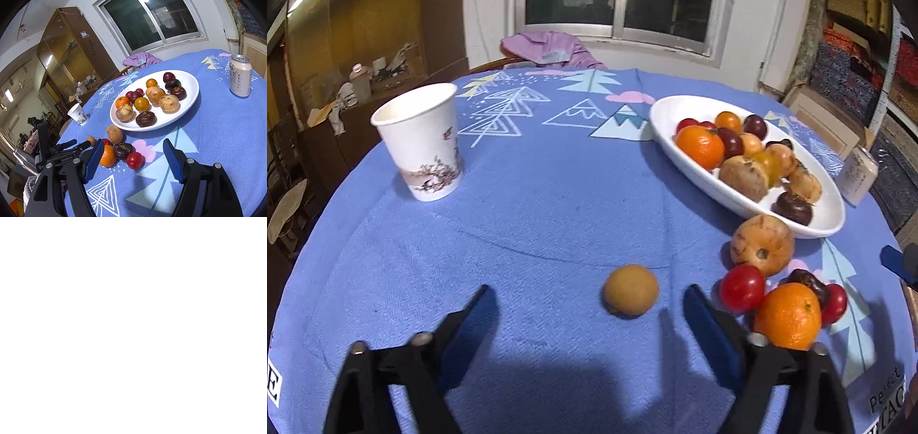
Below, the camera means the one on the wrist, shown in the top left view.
1. The spot at (178,147) and the white oval plate near (191,100): how much farther off is the second one? Use centimeters.
2.7
2. Give me the range from the camera to the spot at (55,110). Use centimeters.
353.2
3. Guess how far the spot at (188,122) is from the lens. Use centimeters.
18.9
4. What's the distance to the spot at (208,88) from the camera position? Use centimeters.
21.9
